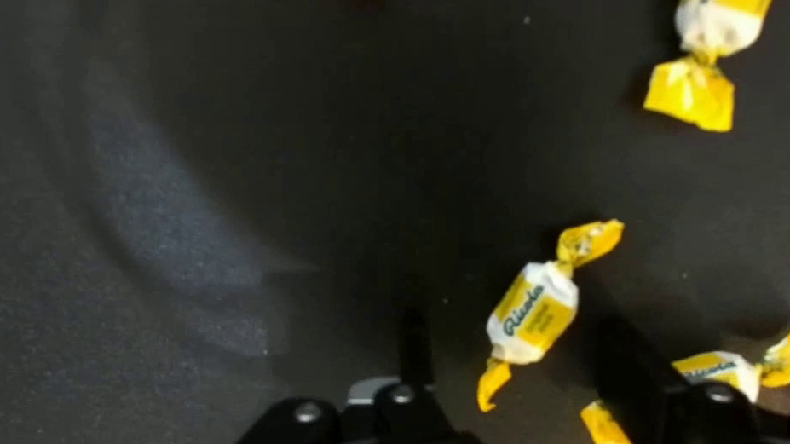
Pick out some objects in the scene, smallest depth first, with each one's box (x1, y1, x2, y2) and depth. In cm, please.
yellow white wrapped candy: [643, 0, 770, 132]; 13.8 cm
yellow white wrapped candy: [477, 220, 624, 412]; 15.0 cm

